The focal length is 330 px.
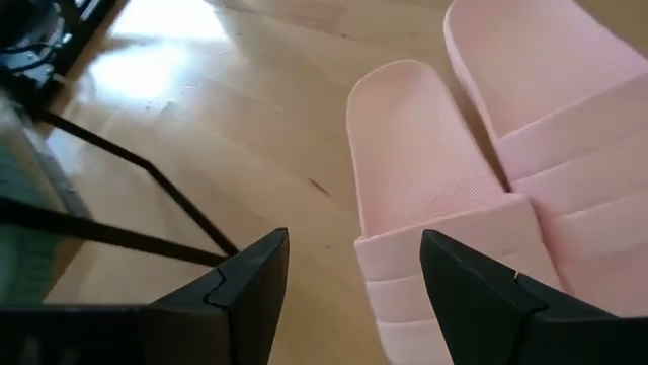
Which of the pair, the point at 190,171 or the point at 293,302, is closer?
the point at 293,302

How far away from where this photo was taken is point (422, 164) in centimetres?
22.7

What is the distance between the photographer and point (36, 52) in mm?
580

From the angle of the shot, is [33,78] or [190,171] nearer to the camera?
[190,171]

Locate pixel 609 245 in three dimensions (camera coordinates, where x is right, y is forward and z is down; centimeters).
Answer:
(13.8, 15.9, 2.9)

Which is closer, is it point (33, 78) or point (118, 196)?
point (118, 196)

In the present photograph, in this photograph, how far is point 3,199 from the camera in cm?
13.3

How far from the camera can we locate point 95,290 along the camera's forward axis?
35.0 centimetres

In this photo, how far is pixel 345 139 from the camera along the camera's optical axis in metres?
0.285

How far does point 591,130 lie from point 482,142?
78 mm

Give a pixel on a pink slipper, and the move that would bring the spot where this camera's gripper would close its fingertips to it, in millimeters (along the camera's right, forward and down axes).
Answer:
[430,193], offset (59, 108, -14)

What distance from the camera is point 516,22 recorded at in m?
0.228

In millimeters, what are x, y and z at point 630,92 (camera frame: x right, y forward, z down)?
(147, 157, -45)

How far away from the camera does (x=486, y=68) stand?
0.229 meters

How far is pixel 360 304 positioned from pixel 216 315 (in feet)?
0.639

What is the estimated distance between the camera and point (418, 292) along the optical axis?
0.570 feet

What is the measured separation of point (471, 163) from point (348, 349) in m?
0.150

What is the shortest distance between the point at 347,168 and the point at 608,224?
0.558 ft
